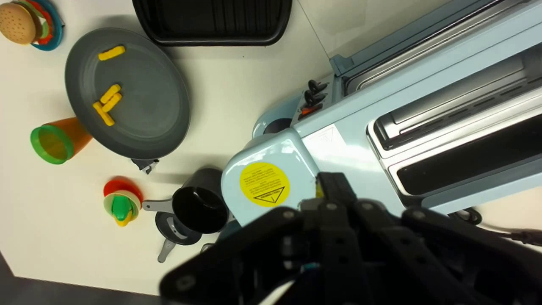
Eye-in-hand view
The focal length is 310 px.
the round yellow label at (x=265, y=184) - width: 6 centimetres
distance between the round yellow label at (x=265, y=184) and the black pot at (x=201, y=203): 33 centimetres
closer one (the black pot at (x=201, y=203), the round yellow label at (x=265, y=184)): The round yellow label
